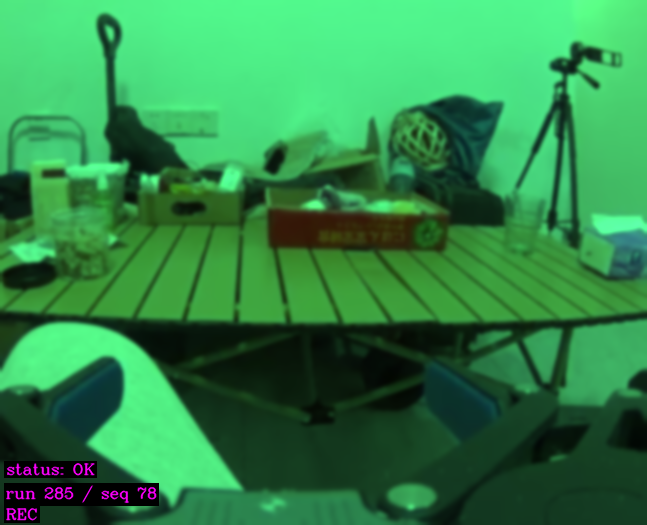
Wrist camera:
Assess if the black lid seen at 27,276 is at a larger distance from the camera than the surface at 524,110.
no
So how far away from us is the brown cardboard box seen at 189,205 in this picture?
940 mm
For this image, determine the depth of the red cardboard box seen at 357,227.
822 mm
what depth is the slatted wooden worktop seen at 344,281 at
682 mm
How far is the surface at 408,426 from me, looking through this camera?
1124 mm
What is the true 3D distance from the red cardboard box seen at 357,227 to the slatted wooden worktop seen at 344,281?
168 mm
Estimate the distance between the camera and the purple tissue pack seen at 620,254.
721 mm
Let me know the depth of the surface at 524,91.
1611 mm
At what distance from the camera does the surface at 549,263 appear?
819 mm
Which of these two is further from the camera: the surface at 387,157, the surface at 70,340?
the surface at 387,157
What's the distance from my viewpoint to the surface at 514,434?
79 mm
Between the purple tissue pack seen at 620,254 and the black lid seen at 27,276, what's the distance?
956 mm
